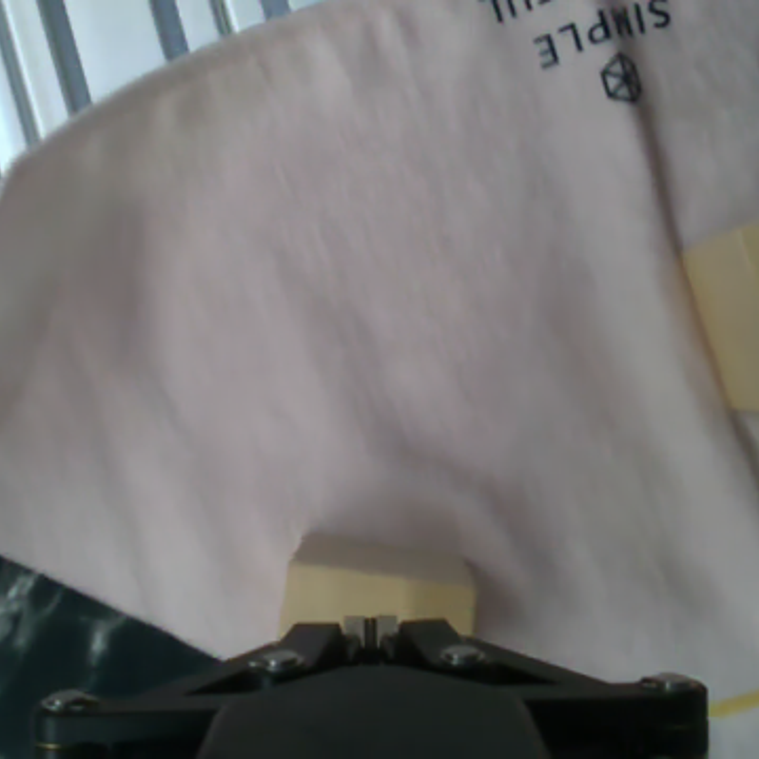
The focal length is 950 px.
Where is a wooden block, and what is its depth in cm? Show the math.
Pixel: (355, 578)
Edge pixels: (287, 585), (473, 585)
Size in pixels = 473 - 287 = 186 px
Actual size ≈ 5.7 cm
Depth = focal length × actual size / size in pixels = 950 × 5.7 / 186 = 29.1 cm
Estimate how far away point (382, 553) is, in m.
0.33
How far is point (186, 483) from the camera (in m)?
0.35
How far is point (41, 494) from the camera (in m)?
0.35
